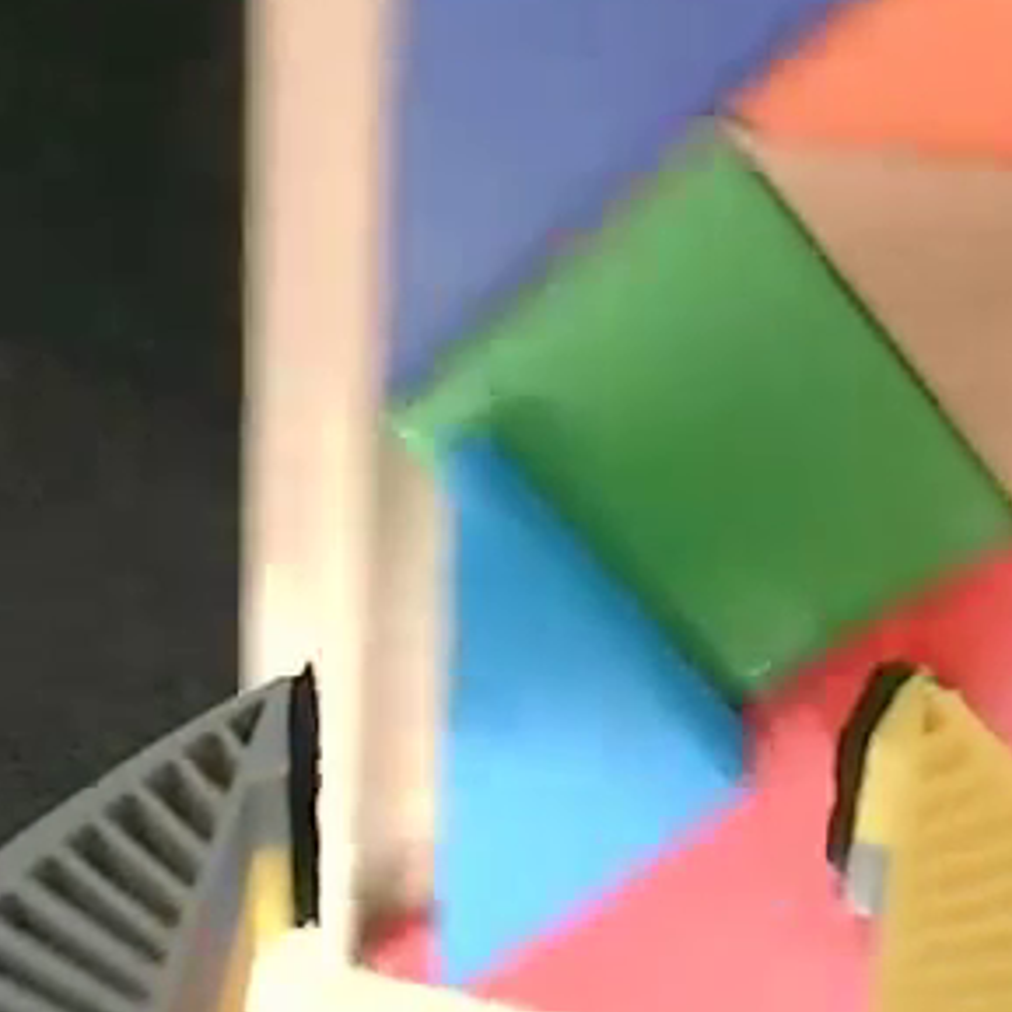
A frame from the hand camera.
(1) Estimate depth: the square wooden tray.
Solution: about 139 mm
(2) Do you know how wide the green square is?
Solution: about 40 mm
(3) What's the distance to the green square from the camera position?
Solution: about 133 mm
